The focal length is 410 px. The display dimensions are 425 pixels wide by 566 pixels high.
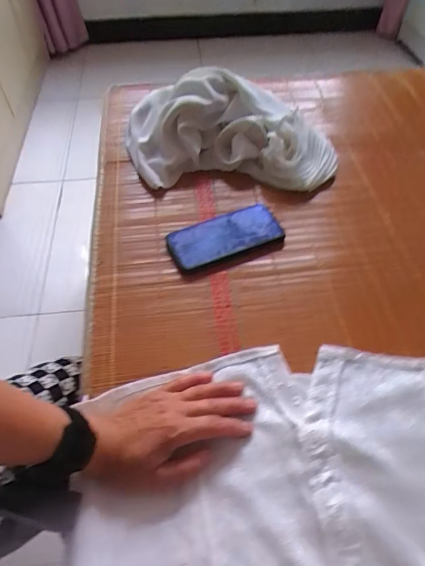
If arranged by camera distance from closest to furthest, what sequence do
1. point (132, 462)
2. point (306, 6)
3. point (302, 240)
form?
point (132, 462) < point (302, 240) < point (306, 6)

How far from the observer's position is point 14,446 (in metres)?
0.33

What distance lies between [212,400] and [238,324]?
0.12m

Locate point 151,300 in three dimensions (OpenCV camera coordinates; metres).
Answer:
(-0.079, 0.022, 0.533)

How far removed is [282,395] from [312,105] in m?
0.64

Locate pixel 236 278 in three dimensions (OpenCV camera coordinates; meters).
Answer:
(0.032, -0.006, 0.554)

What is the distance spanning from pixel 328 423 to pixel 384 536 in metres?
0.10

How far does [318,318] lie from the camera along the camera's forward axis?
1.703 ft

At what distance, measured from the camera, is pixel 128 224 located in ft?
2.02

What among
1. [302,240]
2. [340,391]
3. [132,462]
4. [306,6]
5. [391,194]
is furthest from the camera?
[306,6]

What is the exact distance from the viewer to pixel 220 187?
2.210ft

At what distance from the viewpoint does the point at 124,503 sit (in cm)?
37.7

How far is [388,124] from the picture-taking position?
31.62 inches

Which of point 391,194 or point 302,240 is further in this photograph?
point 391,194

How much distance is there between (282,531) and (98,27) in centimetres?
221.9

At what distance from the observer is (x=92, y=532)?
14.24 inches

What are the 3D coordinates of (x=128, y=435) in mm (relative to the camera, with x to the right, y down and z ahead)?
(-81, 147, 393)

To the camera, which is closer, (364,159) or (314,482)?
(314,482)

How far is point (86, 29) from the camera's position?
199.3cm

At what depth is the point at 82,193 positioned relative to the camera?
156.4 cm

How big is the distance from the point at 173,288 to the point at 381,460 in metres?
0.31

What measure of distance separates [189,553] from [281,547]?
0.08 m

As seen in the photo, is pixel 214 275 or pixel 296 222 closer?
pixel 214 275
